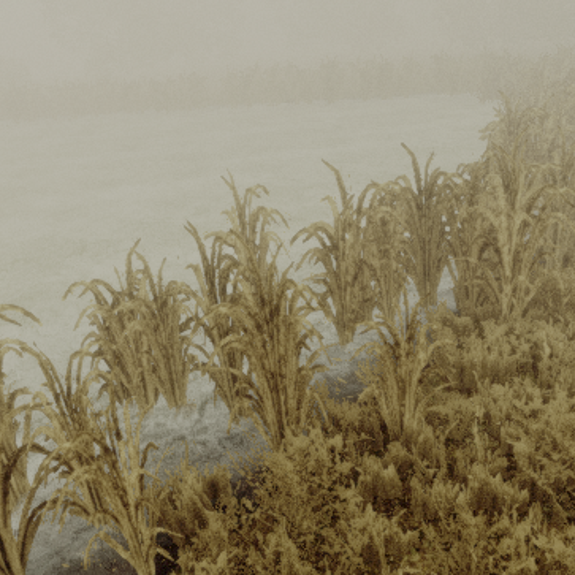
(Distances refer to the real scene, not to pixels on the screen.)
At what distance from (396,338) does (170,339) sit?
82.8 inches

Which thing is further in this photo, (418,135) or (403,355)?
(418,135)

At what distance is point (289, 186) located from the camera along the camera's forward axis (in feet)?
42.9

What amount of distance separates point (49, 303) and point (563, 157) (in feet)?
24.9

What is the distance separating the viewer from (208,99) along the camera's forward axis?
25.3m

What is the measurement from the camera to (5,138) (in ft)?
71.3

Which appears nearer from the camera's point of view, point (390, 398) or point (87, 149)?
point (390, 398)

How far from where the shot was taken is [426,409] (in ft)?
13.7

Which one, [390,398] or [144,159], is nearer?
[390,398]

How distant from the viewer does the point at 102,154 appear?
17.9 m

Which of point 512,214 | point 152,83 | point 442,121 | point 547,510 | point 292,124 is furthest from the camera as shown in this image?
point 152,83

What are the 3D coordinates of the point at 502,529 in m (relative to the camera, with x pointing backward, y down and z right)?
(-3.32, 1.45, 1.31)

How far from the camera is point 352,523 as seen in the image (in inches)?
134

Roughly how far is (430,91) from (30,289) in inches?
887

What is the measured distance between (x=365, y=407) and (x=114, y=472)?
2.12 meters

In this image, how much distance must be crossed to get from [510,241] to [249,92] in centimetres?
2065

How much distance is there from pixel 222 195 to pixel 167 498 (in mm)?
9799

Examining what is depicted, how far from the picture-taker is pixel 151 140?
19.5 meters

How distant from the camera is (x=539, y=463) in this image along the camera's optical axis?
11.6ft

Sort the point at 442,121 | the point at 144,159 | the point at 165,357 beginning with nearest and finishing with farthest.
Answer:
the point at 165,357 < the point at 144,159 < the point at 442,121

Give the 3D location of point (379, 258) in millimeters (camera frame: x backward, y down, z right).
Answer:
(-5727, -350, 1025)
